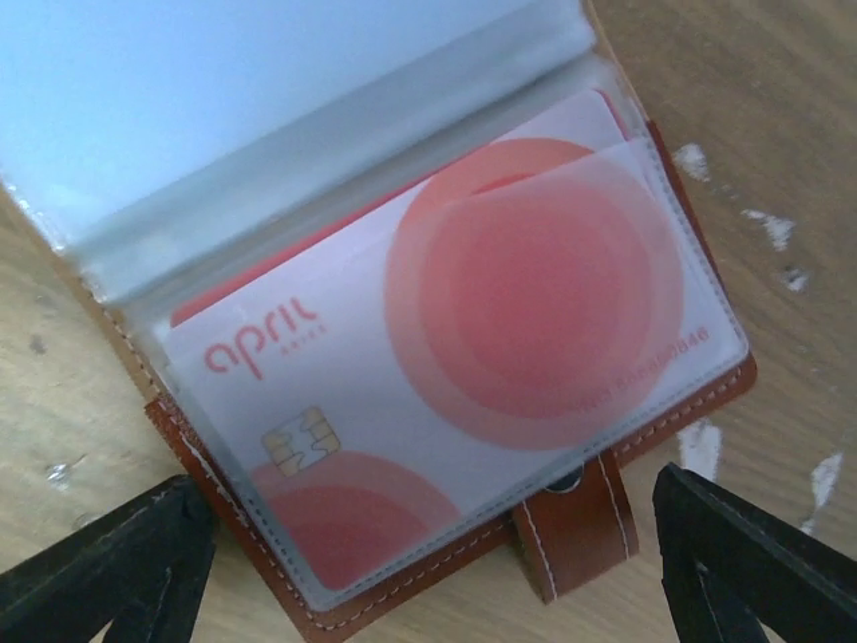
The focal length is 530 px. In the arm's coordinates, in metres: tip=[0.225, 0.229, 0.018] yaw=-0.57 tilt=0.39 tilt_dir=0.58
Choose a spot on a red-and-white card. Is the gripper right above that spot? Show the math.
Red-and-white card: at (508, 310)
Spot straight below the gripper: (433, 503)
Offset right in the picture ≈ 0.013 m
Offset up in the picture ≈ 0.035 m
Picture right, in the arm's axes = (cos(yaw), sin(yaw)) = (cos(-0.57), sin(-0.57)) = (0.842, -0.540)
Picture up, in the arm's axes = (-sin(yaw), cos(yaw)) = (0.540, 0.842)
Move = offset right × picture right + offset up × picture up = 0.013 × (0.842, -0.540) + 0.035 × (0.540, 0.842) = (0.030, 0.022) m
Goal = tip + move = (0.225, 0.229) + (0.030, 0.022) = (0.255, 0.251) m
Distance to move = √(0.030² + 0.022²) = 0.037 m
Lined up (within 0.02 m)? 0.037 ≥ 0.02, so no
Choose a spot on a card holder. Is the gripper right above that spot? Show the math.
Card holder: at (575, 544)
Spot straight below the gripper: (433, 503)
Offset right in the picture ≈ 0.029 m
Offset up in the picture ≈ -0.011 m
Picture right, in the arm's axes = (cos(yaw), sin(yaw)) = (cos(-0.57), sin(-0.57)) = (0.842, -0.540)
Picture up, in the arm's axes = (-sin(yaw), cos(yaw)) = (0.540, 0.842)
Move = offset right × picture right + offset up × picture up = 0.029 × (0.842, -0.540) + (-0.011) × (0.540, 0.842) = (0.018, -0.025) m
Goal = tip + move = (0.225, 0.229) + (0.018, -0.025) = (0.243, 0.204) m
Distance to move = √(0.018² + (-0.025)²) = 0.031 m
Lined up (within 0.02 m)? 0.031 ≥ 0.02, so no
